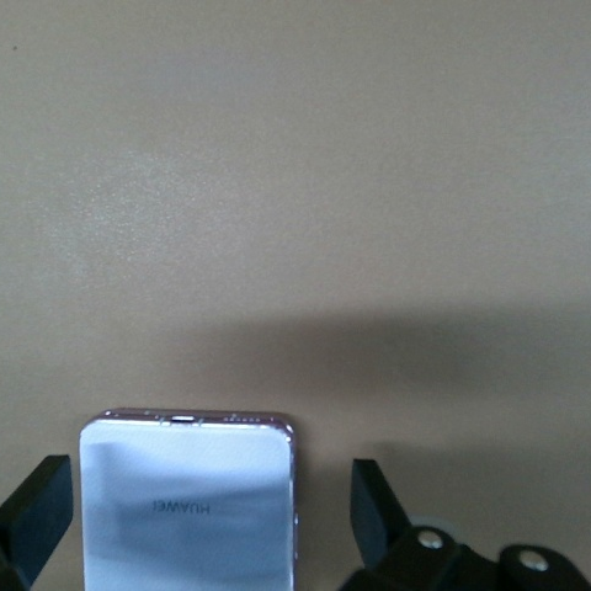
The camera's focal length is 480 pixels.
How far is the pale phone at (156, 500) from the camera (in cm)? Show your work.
Physical size ≈ 7.4 cm
Edge pixels: (81, 500), (294, 500)
Size in the image = 294 - 81 = 213 px
Distance = focal length × physical size / size in the image = 480 × 7.4 / 213 = 16.7 cm
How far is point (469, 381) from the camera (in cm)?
16.3
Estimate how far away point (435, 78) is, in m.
0.164
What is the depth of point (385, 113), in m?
0.166
